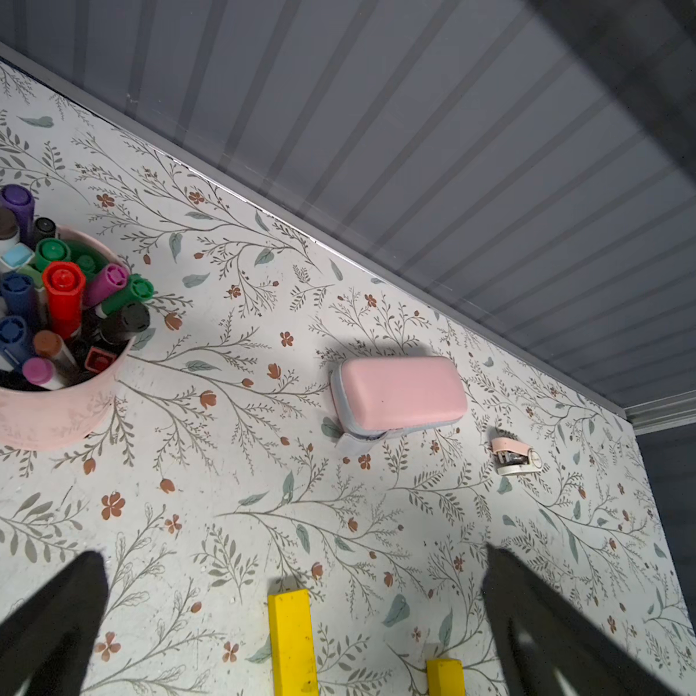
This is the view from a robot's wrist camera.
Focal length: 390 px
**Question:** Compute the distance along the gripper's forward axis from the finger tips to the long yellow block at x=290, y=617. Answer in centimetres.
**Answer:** Roughly 11.0 centimetres.

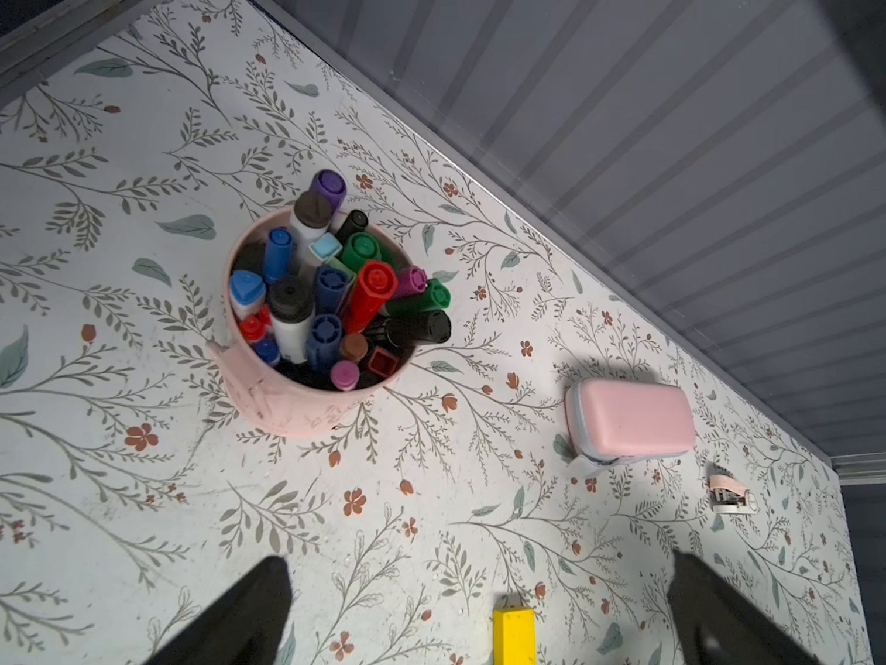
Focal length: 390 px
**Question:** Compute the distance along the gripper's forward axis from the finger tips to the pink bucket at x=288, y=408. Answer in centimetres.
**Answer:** Roughly 9.9 centimetres.

